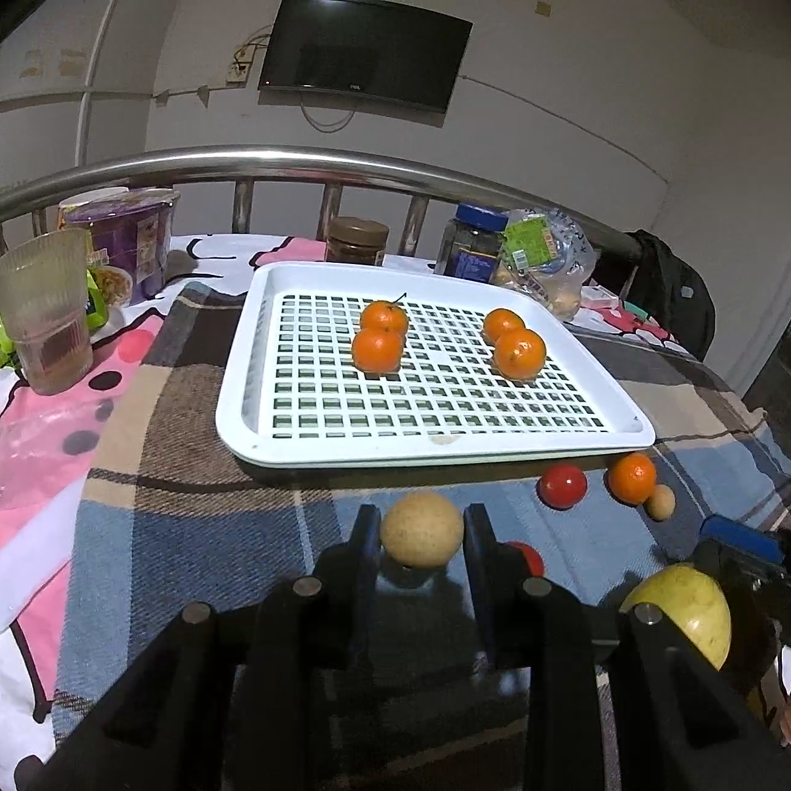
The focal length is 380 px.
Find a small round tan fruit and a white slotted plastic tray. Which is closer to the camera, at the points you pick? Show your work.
Small round tan fruit: at (421, 528), depth: about 10.8 cm
White slotted plastic tray: at (426, 448), depth: about 18.9 cm
Compare the depths: 10.8 < 18.9
Answer: small round tan fruit
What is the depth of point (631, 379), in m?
0.417
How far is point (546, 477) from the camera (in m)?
0.227
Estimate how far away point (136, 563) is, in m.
0.129
